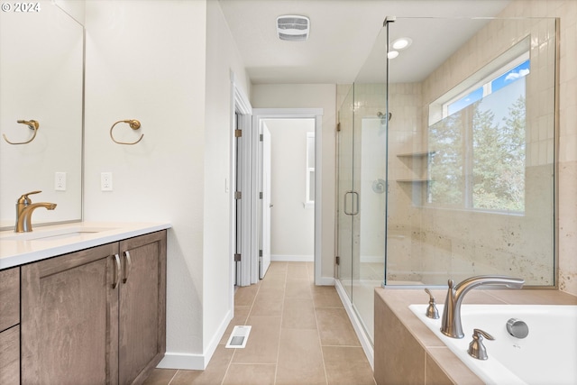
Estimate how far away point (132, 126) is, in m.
1.641
